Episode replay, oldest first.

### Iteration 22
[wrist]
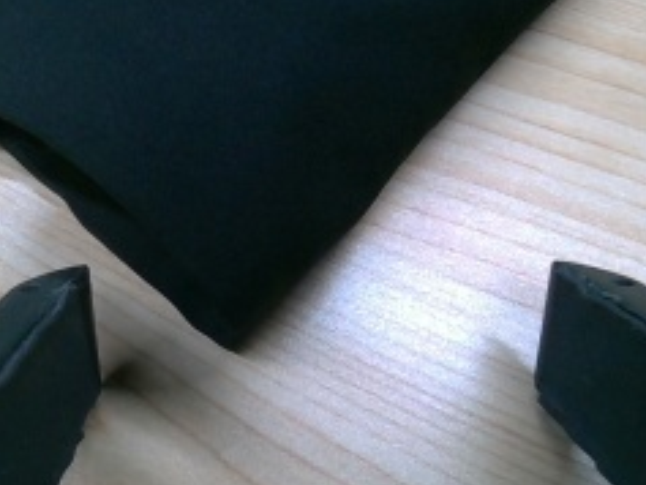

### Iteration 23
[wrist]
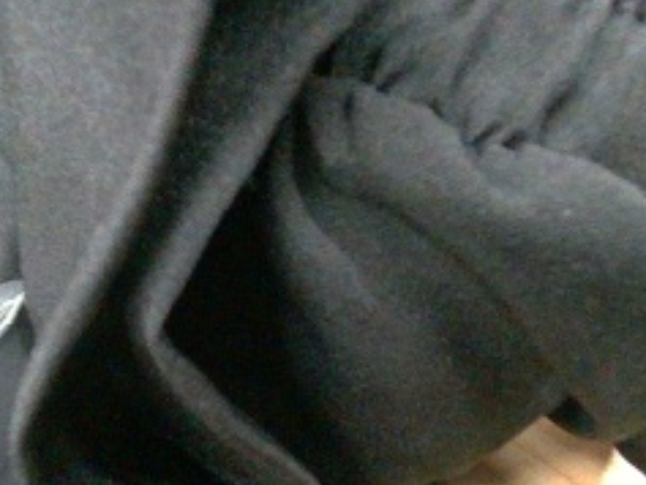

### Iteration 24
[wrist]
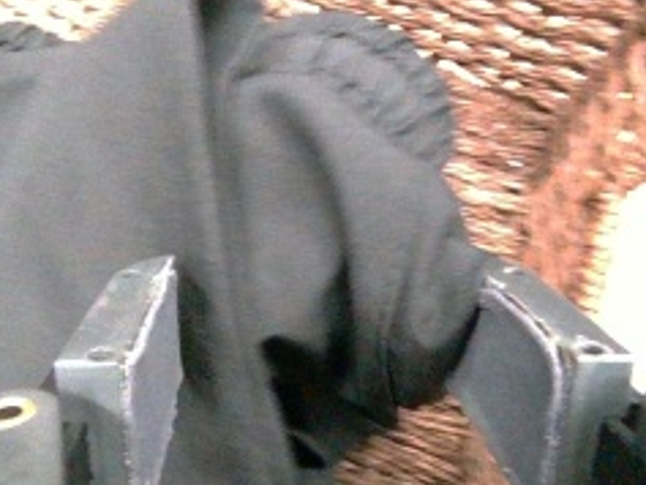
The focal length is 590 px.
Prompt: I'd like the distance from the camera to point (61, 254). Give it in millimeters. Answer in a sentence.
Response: The range from the camera to point (61, 254) is 113 millimeters.

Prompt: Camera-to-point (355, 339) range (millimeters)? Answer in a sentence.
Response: The range from the camera to point (355, 339) is 100 millimeters.

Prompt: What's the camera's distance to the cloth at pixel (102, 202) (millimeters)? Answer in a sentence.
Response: In this image, the depth of the cloth at pixel (102, 202) is roughly 112 millimeters.

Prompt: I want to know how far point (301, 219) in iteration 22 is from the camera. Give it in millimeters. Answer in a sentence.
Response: As far as I can tell, point (301, 219) in iteration 22 is 93 millimeters from the camera.

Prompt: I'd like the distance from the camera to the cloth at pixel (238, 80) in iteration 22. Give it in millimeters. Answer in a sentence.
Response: The cloth at pixel (238, 80) in iteration 22 appears at a camera distance of 86 millimeters.

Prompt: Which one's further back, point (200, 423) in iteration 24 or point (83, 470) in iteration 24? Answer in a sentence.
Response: For point (200, 423) in iteration 24 versus point (83, 470) in iteration 24, the deeper object is point (200, 423) in iteration 24.

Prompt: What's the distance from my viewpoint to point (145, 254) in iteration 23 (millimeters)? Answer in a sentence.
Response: The distance from the camera to point (145, 254) in iteration 23 is 68 millimeters.

